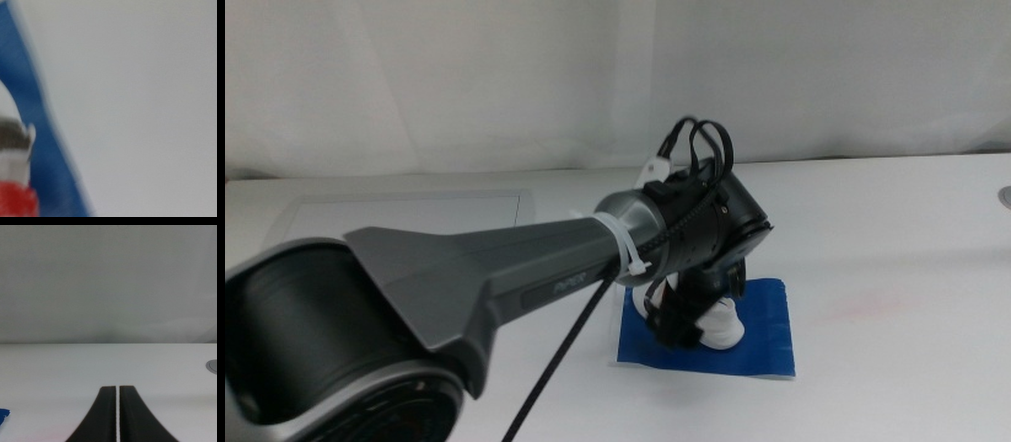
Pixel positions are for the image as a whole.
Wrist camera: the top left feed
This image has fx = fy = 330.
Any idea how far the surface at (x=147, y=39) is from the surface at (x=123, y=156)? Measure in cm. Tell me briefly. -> Around 6.3cm.
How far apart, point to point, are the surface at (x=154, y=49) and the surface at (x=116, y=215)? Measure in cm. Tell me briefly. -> About 8.9cm, straight-line.
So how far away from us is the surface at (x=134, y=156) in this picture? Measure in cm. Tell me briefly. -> 17.6cm.
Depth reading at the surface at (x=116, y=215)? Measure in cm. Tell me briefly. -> Roughly 17.2cm from the viewpoint.
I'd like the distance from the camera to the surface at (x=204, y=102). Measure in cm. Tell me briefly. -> Close to 20.0cm.
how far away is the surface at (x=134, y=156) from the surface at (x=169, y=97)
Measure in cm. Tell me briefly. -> 3.9cm or so.
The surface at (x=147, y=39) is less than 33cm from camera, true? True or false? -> true
